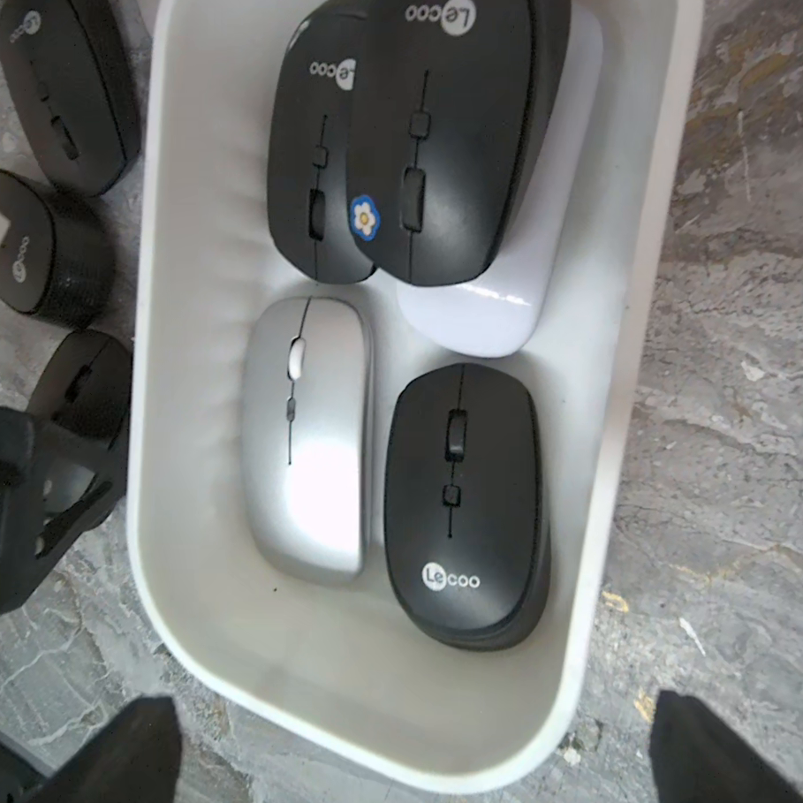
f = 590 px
- Is the stickered black mouse seen at x=459, y=107 nearer to the camera than the silver mouse seen at x=306, y=435, or the other way round?
- Looks like the stickered black mouse.
- Depth of the white mouse seen at x=523, y=306 from the viewer?
- It's about 200 mm away.
- To grasp the flat black mouse seen at x=464, y=511, what opening width is needed?
- Looks like 56 mm.
- How far does the camera sit from the flat black mouse seen at x=464, y=511?
- 200 mm or so.
- how long is the thing, the silver mouse seen at x=306, y=435
- That's around 104 mm.
